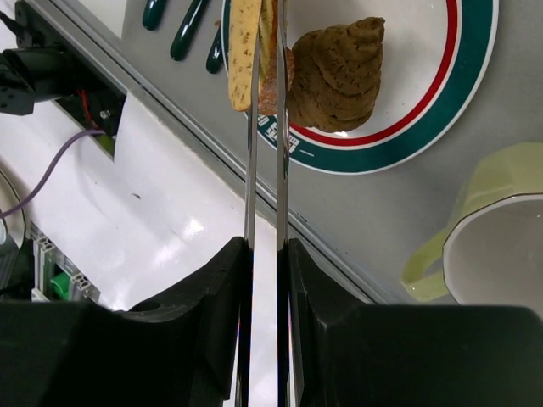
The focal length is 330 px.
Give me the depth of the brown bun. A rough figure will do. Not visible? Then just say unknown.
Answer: About 20 cm
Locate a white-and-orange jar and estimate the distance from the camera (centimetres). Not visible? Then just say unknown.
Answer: unknown
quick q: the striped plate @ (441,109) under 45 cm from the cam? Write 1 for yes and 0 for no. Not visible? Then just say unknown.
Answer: 1
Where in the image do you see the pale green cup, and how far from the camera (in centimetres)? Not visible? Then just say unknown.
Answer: (488,247), 19 cm
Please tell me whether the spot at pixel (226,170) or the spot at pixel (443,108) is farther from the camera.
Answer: The spot at pixel (226,170)
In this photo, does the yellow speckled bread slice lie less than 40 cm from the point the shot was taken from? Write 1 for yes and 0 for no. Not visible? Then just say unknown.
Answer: 1
